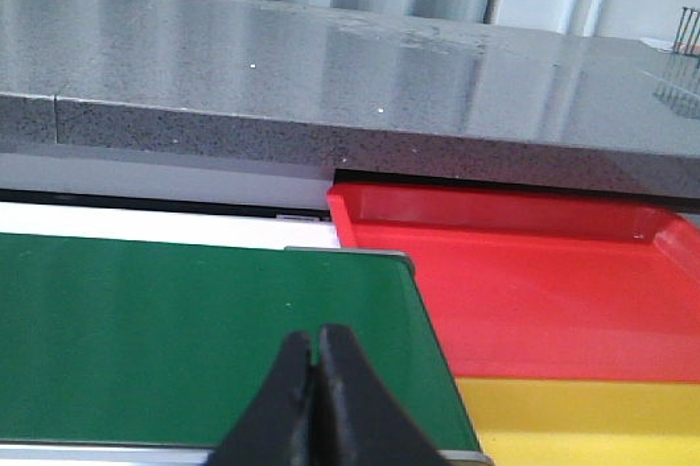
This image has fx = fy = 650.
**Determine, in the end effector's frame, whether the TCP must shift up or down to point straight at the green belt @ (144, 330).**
Down.

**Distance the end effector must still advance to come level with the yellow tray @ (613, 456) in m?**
0.189 m.

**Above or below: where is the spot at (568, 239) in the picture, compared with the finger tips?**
Above.

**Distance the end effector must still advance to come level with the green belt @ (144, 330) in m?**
0.164 m.

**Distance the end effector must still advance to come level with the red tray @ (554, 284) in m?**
0.364 m.

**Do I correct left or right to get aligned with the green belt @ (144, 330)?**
Left.

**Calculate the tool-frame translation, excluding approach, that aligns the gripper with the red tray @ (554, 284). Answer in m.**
Right: 0.185 m; down: 0.171 m.

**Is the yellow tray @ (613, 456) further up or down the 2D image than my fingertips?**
Down.

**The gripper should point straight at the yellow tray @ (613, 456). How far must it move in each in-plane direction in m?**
Right: 0.160 m; down: 0.184 m.

